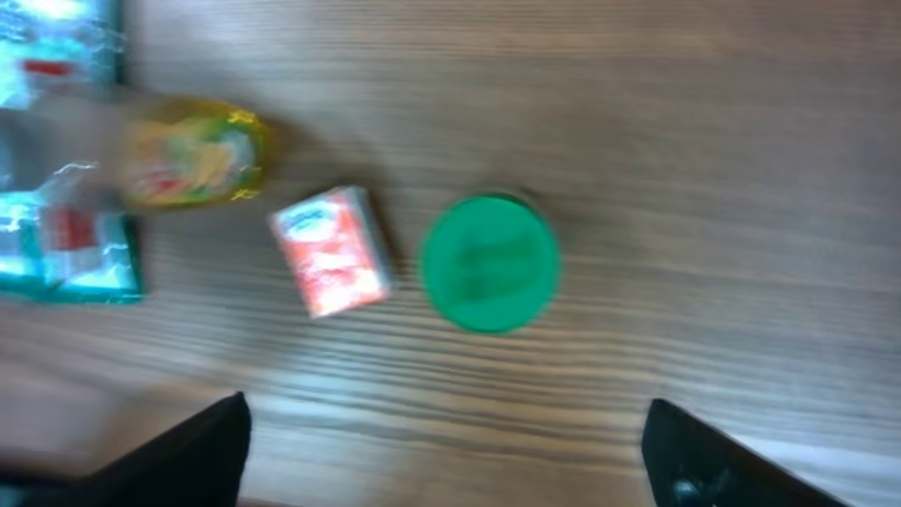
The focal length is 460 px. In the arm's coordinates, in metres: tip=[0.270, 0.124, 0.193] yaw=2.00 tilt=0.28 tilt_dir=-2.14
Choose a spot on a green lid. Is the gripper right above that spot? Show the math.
Green lid: pixel (489, 262)
Where the gripper would land: (487, 278)
Offset right in the picture ≈ 0.001 m
Offset up in the picture ≈ 0.007 m
Picture right, in the arm's axes = (cos(yaw), sin(yaw)) = (cos(2.00), sin(2.00)) = (-0.416, 0.909)
Picture up, in the arm's axes = (-sin(yaw), cos(yaw)) = (-0.909, -0.416)
Move = offset right · picture right + offset up · picture up = 0.001 · (-0.416, 0.909) + 0.007 · (-0.909, -0.416) = (-0.007, -0.002) m
Target = tip + move = (0.270, 0.124) + (-0.007, -0.002) = (0.263, 0.122) m
Length of the move = √((-0.007)² + (-0.002)²) = 0.007 m
Lined up (within 0.02 m)? 0.007 < 0.02, so yes
